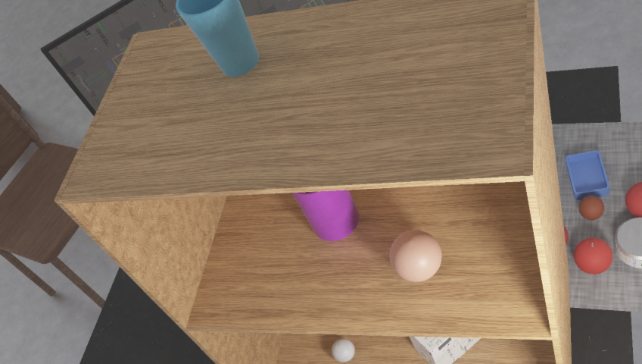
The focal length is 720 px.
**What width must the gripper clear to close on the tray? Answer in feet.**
0.2 feet

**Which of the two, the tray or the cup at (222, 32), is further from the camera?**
the tray

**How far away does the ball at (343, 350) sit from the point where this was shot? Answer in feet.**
4.0 feet

